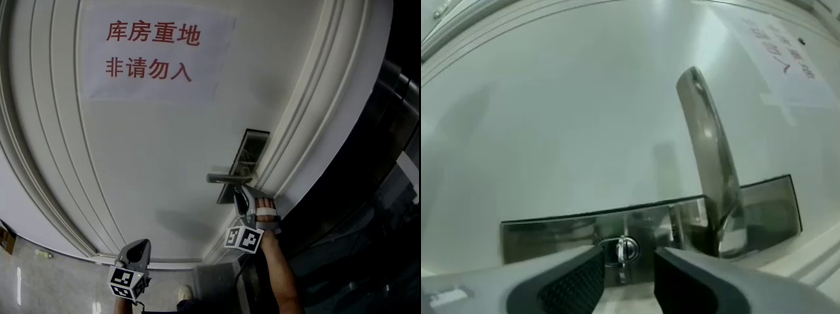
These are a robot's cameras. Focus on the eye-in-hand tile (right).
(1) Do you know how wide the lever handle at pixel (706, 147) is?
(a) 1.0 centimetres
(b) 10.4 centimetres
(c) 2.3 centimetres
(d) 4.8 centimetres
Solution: (c)
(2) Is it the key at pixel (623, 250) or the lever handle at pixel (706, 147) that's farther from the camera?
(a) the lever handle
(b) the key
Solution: (b)
